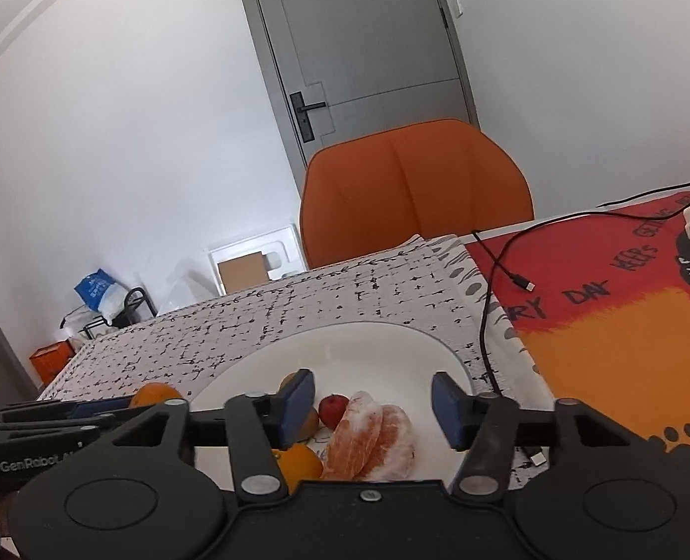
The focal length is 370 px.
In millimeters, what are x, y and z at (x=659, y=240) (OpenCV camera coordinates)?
(387, -53, 336)

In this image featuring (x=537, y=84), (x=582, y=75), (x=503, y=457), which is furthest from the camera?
(x=537, y=84)

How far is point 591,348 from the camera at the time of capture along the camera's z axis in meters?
0.241

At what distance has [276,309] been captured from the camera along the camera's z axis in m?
0.449

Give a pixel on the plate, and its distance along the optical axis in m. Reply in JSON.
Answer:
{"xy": [360, 344], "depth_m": 0.286}

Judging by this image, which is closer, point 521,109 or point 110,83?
point 521,109

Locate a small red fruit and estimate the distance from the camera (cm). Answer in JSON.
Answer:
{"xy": [333, 407], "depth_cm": 23.2}

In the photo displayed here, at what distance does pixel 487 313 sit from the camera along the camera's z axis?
30.2cm

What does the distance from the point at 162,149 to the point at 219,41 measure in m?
0.595

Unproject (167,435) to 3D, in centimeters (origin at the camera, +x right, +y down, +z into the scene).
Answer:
(-4.0, 3.4, 7.0)

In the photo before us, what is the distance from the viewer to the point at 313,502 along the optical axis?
5.3cm

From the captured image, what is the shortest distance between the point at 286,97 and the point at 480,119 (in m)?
0.893

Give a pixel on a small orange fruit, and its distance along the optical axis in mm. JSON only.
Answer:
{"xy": [301, 460], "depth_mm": 189}

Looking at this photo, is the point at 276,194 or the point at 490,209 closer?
the point at 490,209

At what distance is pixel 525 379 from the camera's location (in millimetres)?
222

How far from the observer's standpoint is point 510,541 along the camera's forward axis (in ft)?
0.130

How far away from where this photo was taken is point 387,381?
0.259 meters

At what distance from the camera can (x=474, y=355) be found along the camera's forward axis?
0.898 feet

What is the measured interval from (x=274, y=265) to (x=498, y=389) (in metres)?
1.663

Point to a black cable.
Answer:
[484,313]

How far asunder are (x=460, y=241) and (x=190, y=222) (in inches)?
63.74
